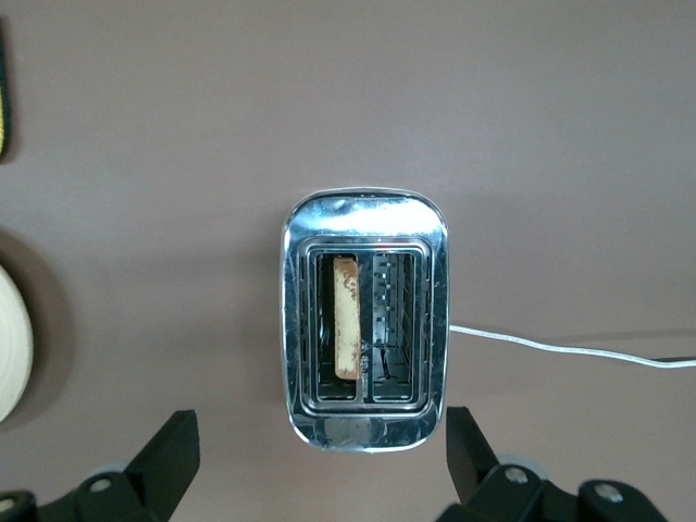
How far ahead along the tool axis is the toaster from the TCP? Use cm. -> 22.2 centimetres.
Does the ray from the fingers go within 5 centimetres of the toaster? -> Yes.
